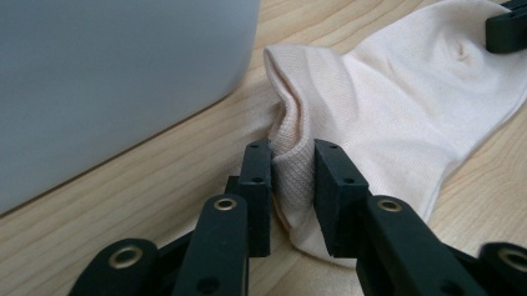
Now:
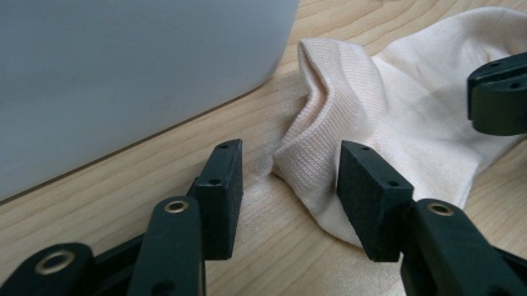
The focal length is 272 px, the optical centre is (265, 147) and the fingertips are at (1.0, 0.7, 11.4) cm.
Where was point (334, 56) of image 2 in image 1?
[301, 64]
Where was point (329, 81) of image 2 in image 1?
[300, 92]
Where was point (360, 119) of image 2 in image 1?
[329, 129]
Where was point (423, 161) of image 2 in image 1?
[391, 169]
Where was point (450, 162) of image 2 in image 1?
[416, 169]
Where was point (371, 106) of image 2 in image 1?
[341, 113]
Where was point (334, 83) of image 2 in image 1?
[304, 93]
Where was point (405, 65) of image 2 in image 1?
[377, 63]
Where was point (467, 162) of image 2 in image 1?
[433, 167]
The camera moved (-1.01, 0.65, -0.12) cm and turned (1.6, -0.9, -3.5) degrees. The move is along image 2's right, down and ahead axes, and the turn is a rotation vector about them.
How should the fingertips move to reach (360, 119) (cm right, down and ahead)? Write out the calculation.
Same point in image 1: (329, 129)
Lens distortion: small
Corrected for the turn = (329, 129) rotated by (-1.6, 0.9, 3.5) degrees = (334, 141)
Parallax in x = 334 - 360 = -26 px
Pixels from centre = 334 - 265 = 69 px
Depth = (focal length · move right - pixels from centre · move ahead) / parallax = (272 · (-1.01) - 69 · (-0.12)) / (-26) = (-274.72 - (-8.28)) / (-26) = -266.44 / (-26) = 10.2 cm
Right of the camera = (x - centre x) · depth / focal length = (360 - 265) · 10.2 / 272 = 3.6 cm
Down from the camera = (y - centre y) · depth / focal length = (119 - 147) · 10.2 / 272 = -1.0 cm
Offset = (right, down, depth) - fingertips = (3.6, -1.0, 10.2) - (1.0, 0.7, 11.4) = (2.6, -1.7, -1.2) cm
Would closing now pinch that exact spot? no
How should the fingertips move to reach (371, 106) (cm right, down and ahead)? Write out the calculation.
Same point in image 1: (341, 113)
Lens distortion: small
Corrected for the turn = (341, 113) rotated by (-1.6, 0.9, 3.5) degrees = (347, 125)
Parallax in x = 347 - 371 = -24 px
Pixels from centre = 347 - 265 = 82 px
Depth = (focal length · move right - pixels from centre · move ahead) / parallax = (272 · (-1.01) - 82 · (-0.12)) / (-24) = (-274.72 - (-9.84)) / (-24) = -264.88 / (-24) = 11.0 cm
Right of the camera = (x - centre x) · depth / focal length = (371 - 265) · 11.0 / 272 = 4.3 cm
Down from the camera = (y - centre y) · depth / focal length = (106 - 147) · 11.0 / 272 = -1.7 cm
Offset = (right, down, depth) - fingertips = (4.3, -1.7, 11.0) - (1.0, 0.7, 11.4) = (3.3, -2.4, -0.4) cm
Would closing now pinch that exact spot? no
